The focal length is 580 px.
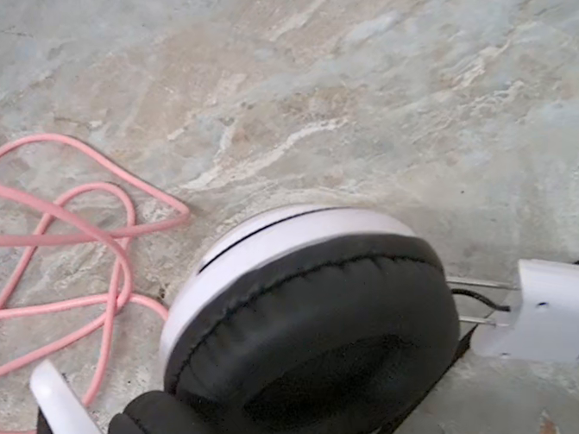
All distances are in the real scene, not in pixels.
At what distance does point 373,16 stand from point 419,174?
119mm

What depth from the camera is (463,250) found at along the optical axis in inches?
10.63

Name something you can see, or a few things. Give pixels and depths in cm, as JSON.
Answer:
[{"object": "white-and-black headset", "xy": [309, 344], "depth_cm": 15.3}]

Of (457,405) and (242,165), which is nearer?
(457,405)

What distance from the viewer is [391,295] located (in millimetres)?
158

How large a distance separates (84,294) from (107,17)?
8.29 inches

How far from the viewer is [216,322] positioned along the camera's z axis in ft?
0.524

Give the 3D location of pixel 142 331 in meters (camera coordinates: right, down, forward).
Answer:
(-0.070, 0.052, 0.267)

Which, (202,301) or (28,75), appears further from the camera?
(28,75)

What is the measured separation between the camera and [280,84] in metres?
0.354

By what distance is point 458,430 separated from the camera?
221mm

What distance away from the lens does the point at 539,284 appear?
7.65 inches

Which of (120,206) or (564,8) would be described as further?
(564,8)

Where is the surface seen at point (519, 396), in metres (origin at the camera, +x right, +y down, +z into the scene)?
(0.090, 0.068, 0.227)

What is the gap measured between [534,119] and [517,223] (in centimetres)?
6.1

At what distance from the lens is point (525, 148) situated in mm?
299

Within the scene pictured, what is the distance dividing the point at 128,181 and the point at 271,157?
0.081 metres

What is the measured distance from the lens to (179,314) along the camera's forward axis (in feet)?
0.576
